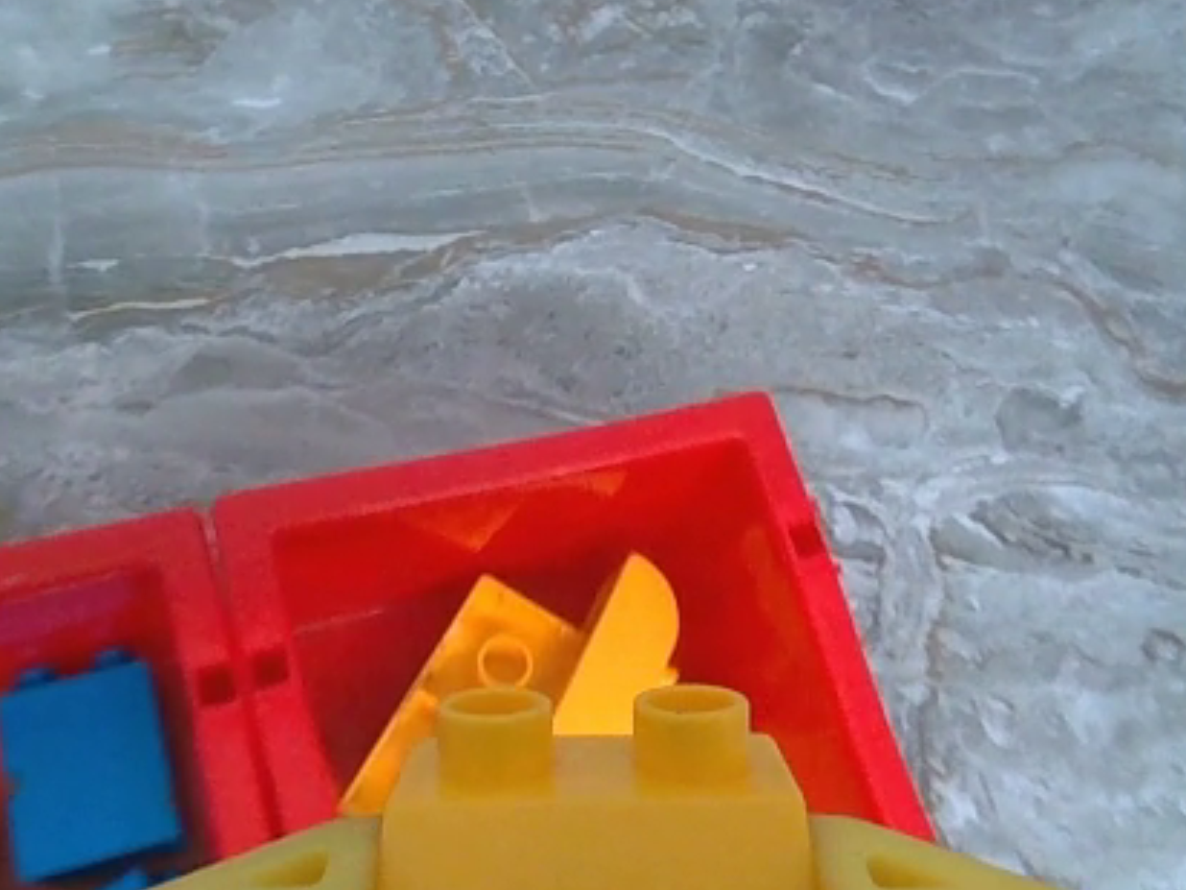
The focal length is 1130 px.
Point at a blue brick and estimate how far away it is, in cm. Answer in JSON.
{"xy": [79, 735], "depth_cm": 23.6}
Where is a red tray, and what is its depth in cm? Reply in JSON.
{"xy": [346, 568], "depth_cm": 25.2}
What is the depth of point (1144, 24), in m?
0.432
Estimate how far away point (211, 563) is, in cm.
21.6
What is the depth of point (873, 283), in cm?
36.1
